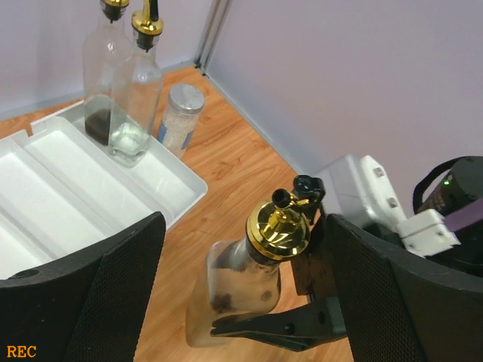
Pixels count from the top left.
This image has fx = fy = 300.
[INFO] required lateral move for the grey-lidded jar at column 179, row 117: left
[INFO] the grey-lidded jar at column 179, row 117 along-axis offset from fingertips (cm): 30.3
